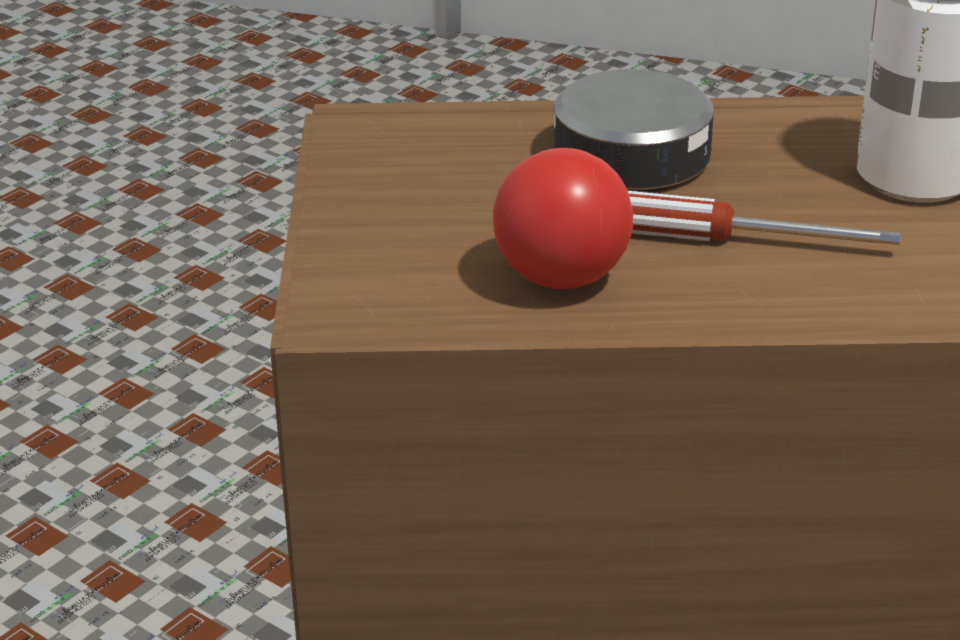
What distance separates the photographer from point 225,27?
4621 mm

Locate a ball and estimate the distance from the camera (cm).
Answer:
(562,218), 81.2 cm

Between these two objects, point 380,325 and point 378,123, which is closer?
point 380,325

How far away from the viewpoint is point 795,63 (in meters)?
4.354

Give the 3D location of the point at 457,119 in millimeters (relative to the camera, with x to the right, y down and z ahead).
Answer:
(-13, -114, 1008)

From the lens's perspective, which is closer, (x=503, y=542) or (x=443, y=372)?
(x=443, y=372)

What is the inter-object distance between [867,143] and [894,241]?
7.4 centimetres

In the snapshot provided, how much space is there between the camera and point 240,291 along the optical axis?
11.616 feet

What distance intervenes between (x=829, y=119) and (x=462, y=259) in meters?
0.254

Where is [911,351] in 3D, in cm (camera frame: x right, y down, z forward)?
(19.8, 1.4, 81.7)

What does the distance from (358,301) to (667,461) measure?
166 millimetres

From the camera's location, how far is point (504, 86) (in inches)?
169.73

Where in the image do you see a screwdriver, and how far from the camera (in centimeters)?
[722, 221], 87.9 centimeters

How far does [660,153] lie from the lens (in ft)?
3.015

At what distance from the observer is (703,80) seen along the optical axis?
4.329m

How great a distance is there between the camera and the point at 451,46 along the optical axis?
4.509 metres

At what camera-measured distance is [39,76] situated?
4384mm

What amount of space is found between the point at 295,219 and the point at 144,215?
2958 mm
